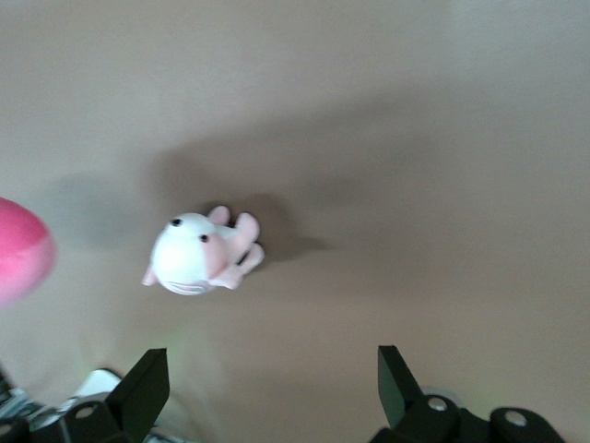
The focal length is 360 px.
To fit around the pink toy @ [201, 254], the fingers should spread 0.110 m.
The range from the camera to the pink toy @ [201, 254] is 0.471 m.
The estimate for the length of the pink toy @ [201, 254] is 0.162 m.
